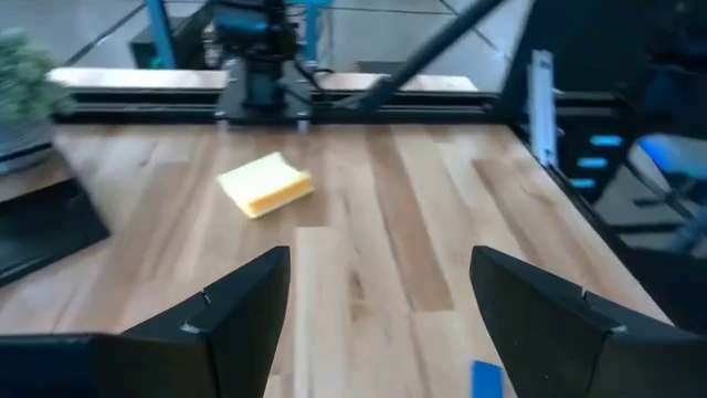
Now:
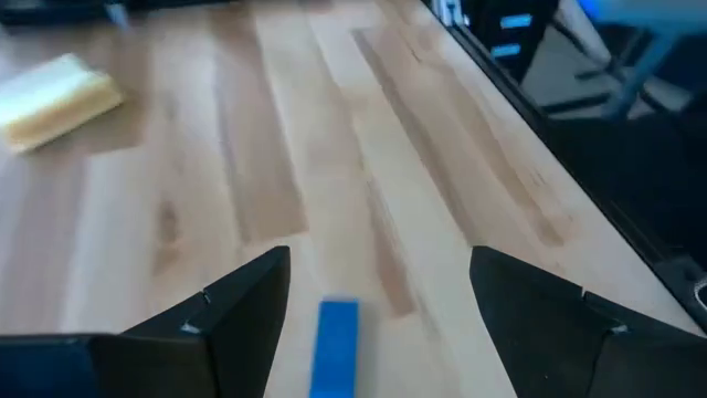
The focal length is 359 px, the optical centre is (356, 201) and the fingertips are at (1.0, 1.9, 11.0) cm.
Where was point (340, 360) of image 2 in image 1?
out of view
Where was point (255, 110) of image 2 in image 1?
[407, 215]
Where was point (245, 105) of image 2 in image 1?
[399, 209]
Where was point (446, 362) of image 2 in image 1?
out of view
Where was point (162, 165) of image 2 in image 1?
[347, 243]
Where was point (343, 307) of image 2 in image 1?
[489, 372]
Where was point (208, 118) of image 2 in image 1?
[373, 214]
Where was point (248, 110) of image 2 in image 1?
[401, 213]
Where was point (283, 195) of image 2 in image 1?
[434, 281]
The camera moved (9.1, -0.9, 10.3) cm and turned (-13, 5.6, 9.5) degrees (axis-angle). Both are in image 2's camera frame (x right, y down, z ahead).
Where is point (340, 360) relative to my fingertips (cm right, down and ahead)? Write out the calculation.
In image 1: out of view, so can't triangulate
Depth ≈ 16.8 cm
Right of the camera = (x - centre x) * depth / focal length = (340 - 356) * 16.8 / 359 = -0.7 cm
Down from the camera = (y - centre y) * depth / focal length = (360 - 201) * 16.8 / 359 = 7.4 cm
Offset = (right, down, depth) - fingertips = (-0.7, 7.4, 16.8) - (1.0, 1.9, 11.0) = (-1.7, 5.5, 5.8) cm
Would the fingertips close on that exact spot? no
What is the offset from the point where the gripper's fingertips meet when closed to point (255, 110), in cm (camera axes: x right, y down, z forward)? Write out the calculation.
In image 1: (407, 215)
Lens distortion: small
Corrected for the turn = (407, 215) rotated by (13, -5.6, -9.5) degrees = (367, 127)
Disparity in x = 367 - 255 = 112 px
Pixels from centre = 367 - 356 = 11 px
Depth = (focal length * move right - pixels from centre * move ahead) / disparity = (359 * 9.1 - 11 * 10.3) / 112 = (3266.9 - 113.3) / 112 = 3153.6 / 112 = 28.2 cm
Right of the camera = (x - centre x) * depth / focal length = (255 - 356) * 28.2 / 359 = -7.9 cm
Down from the camera = (y - centre y) * depth / focal length = (110 - 201) * 28.2 / 359 = -7.1 cm
Offset = (right, down, depth) - fingertips = (-7.9, -7.1, 28.2) - (1.0, 1.9, 11.0) = (-8.9, -9.0, 17.2) cm
Would the fingertips close on that exact spot? no
